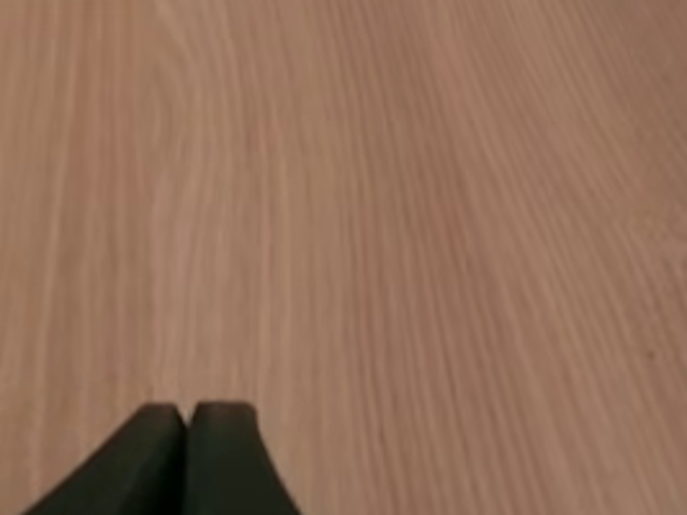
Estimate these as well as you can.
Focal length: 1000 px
The vector from the surface at (65,400) to the surface at (353,240) has a length of 8.1 cm.
In the comparison between the surface at (325,336) and the surface at (258,135), the closer to the camera is the surface at (325,336).
The surface at (358,325) has a depth from the camera of 23.8 cm.
The distance between the lens and the surface at (667,1) is 33.8 cm.
Of the pair the surface at (353,240) and the surface at (65,400), the one farther out is the surface at (353,240).
